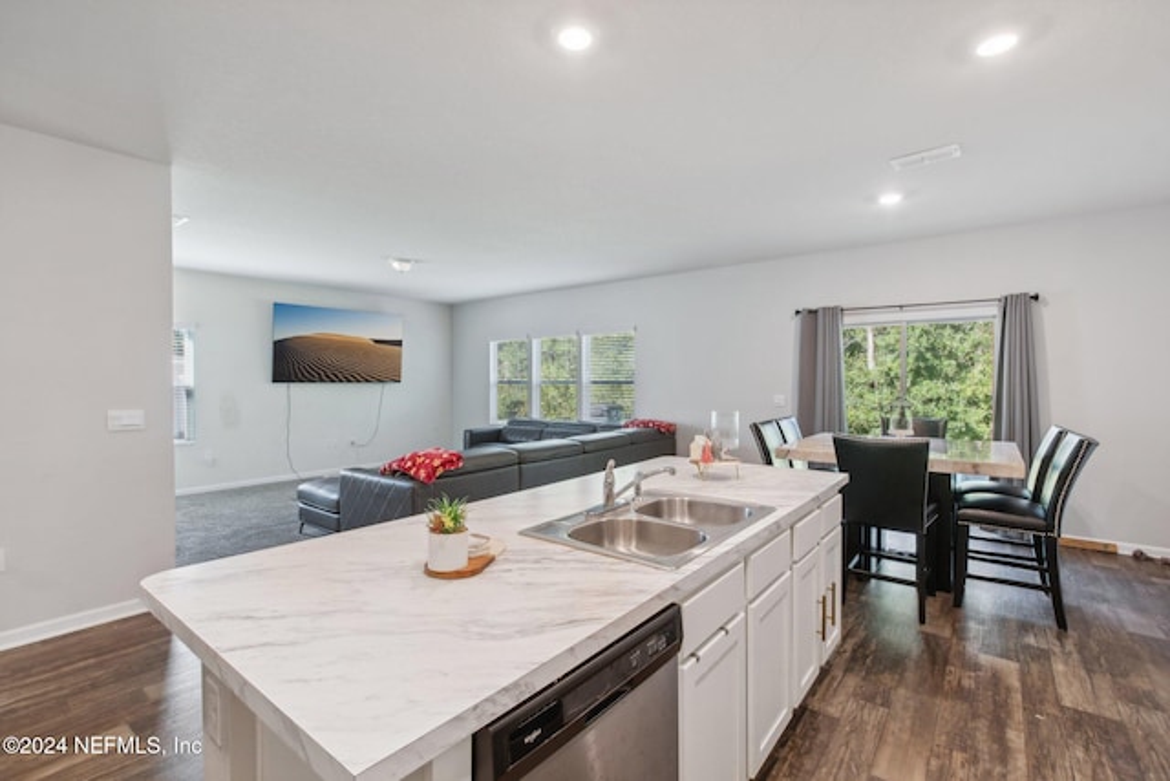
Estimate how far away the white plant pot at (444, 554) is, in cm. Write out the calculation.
Opposite edges: (426, 552), (468, 552)
Actual size ≈ 9.8 cm
Size in the image = 468 - 426 = 42 px
Focal length ≈ 540 px
Distance = focal length × actual size / size in the image = 540 × 9.8 / 42 = 126.0 cm
